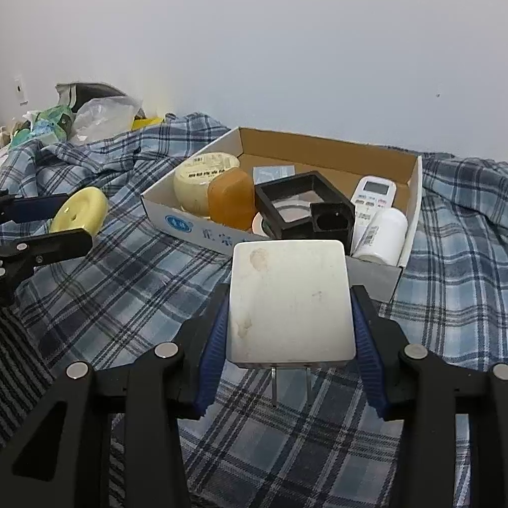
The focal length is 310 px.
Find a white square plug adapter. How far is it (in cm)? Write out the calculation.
Pixel: (290, 304)
Endpoints: (229, 304), (350, 303)
Size in pixels = √((350 − 229)² + (304 − 303)²) = 121 px
Actual size ≈ 4.4 cm
Distance = focal length × actual size / size in pixels = 310 × 4.4 / 121 = 11.3 cm
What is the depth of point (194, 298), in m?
0.225
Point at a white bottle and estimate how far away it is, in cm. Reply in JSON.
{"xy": [381, 235], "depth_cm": 20.9}
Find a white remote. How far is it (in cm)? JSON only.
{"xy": [372, 196], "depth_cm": 30.1}
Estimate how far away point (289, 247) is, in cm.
11.9
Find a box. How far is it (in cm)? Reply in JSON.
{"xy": [187, 223], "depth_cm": 25.8}
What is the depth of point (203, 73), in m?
0.470
